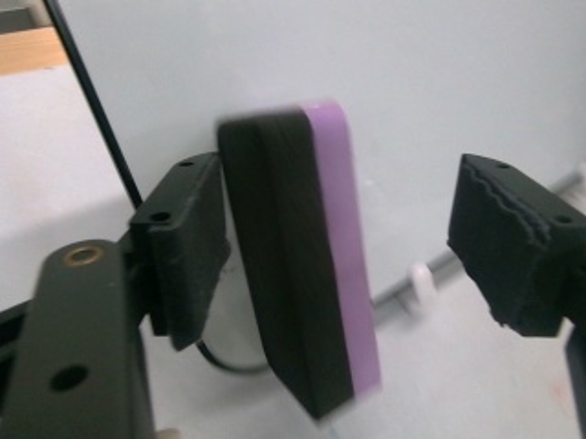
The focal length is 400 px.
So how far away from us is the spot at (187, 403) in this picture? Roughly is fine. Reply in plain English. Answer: The spot at (187, 403) sits about 8 in away.
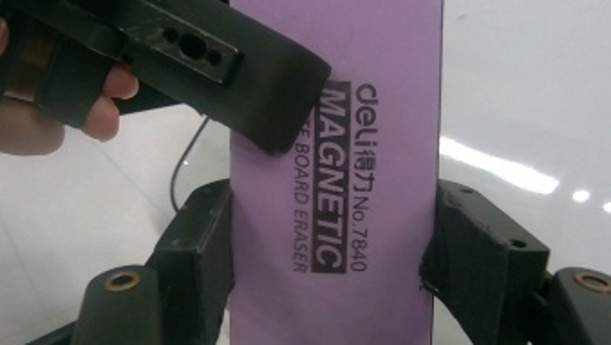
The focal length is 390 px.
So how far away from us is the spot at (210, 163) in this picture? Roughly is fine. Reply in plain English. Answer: The spot at (210, 163) sits about 12 in away.
